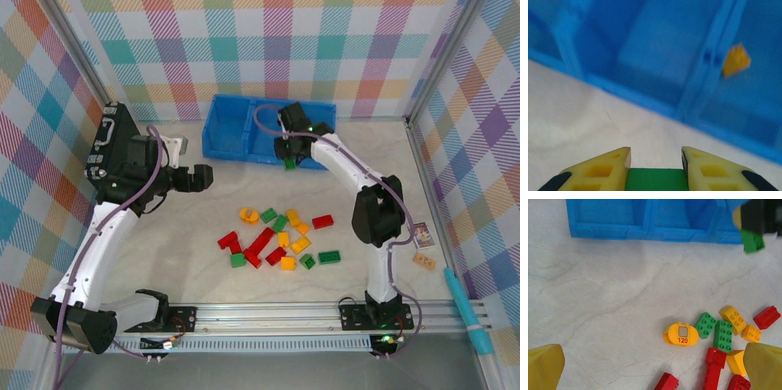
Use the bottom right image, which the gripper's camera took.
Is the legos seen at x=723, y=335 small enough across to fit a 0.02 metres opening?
No.
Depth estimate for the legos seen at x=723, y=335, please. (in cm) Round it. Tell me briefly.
The legos seen at x=723, y=335 sits 38 centimetres from the camera.
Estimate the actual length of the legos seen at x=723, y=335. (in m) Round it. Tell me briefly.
The object referred to as the legos seen at x=723, y=335 is roughly 0.06 metres long.
